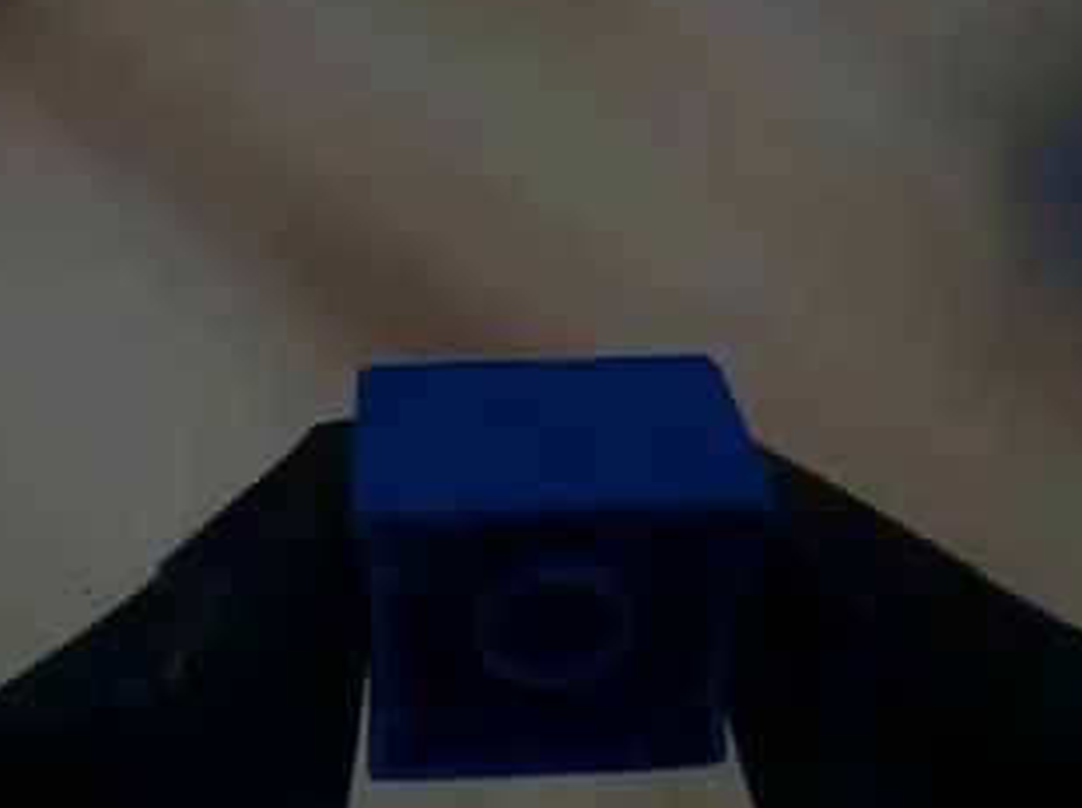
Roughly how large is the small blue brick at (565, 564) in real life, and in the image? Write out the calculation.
Actual span ~ 3.4 cm
Endpoints: (558, 362), (574, 774)
Apparent span = sqrt((574 - 558)**2 + (774 - 362)**2) = 412 px
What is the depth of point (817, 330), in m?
0.295
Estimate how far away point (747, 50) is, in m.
0.294
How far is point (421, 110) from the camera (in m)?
0.293
